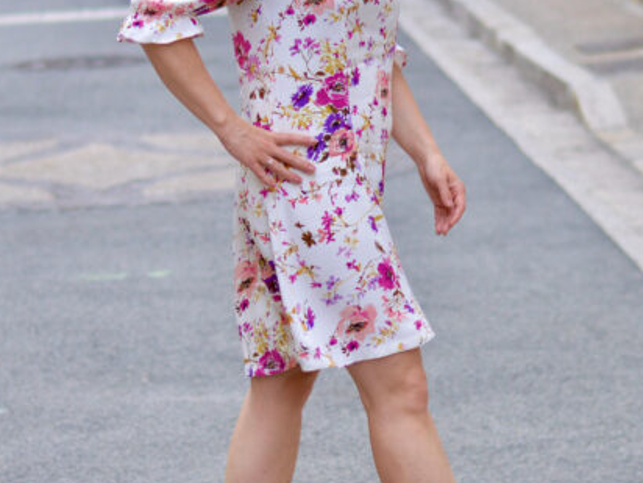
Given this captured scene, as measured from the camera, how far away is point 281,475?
443cm

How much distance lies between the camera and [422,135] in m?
4.36

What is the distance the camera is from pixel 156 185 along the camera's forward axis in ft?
32.0

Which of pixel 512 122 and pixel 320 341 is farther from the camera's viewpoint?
pixel 512 122

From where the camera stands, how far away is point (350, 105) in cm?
419

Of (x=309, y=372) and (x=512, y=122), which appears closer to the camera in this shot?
(x=309, y=372)

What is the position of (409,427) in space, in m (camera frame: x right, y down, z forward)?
(0.16, 0.33, 4.25)

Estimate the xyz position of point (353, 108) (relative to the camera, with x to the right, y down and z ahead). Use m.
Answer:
(0.06, -0.23, 4.20)

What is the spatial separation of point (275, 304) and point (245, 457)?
0.32 m

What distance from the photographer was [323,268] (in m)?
4.19

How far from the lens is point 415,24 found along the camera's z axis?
15.4 meters

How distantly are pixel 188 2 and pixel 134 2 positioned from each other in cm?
16

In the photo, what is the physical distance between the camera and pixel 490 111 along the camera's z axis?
37.9 feet

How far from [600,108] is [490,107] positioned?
0.80 m

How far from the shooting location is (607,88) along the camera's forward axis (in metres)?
11.5

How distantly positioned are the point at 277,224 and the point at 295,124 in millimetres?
178

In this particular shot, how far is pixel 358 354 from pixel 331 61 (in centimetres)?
51

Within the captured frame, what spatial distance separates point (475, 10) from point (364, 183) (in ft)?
35.6

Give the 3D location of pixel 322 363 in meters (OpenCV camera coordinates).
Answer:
(0.00, 0.21, 4.16)

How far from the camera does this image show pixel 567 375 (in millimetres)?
6486
